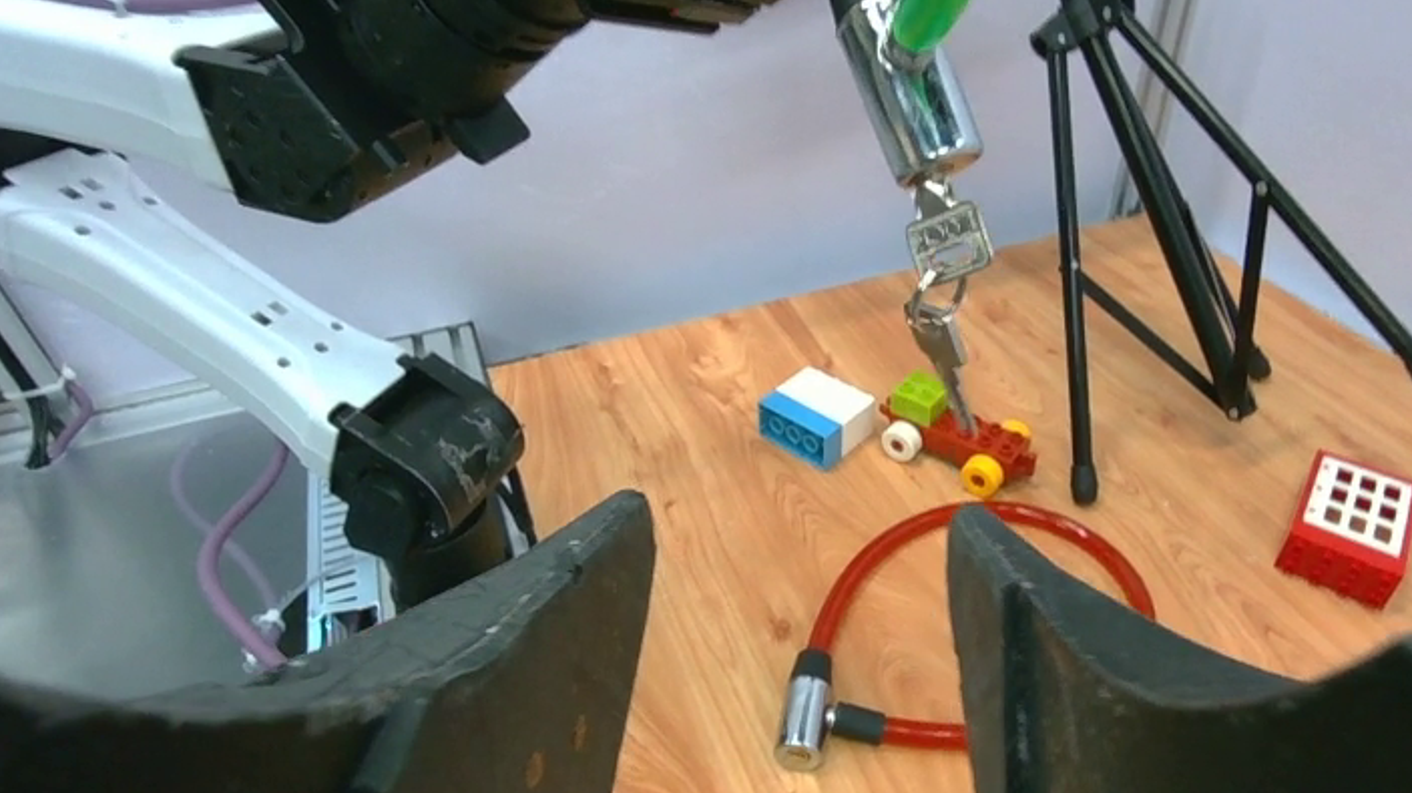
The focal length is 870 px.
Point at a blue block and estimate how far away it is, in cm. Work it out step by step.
Pixel: (794, 428)
Edges: (759, 409), (843, 453)
Span in pixels = sqrt((843 - 759)^2 + (453 - 409)^2) = 95 px
True span: about 6.8 cm
Depth = focal length * true span / span in pixels = 870 * 6.8 / 95 = 62.3 cm
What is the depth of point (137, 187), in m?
0.418
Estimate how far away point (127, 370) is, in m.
0.645
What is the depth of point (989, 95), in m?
0.837
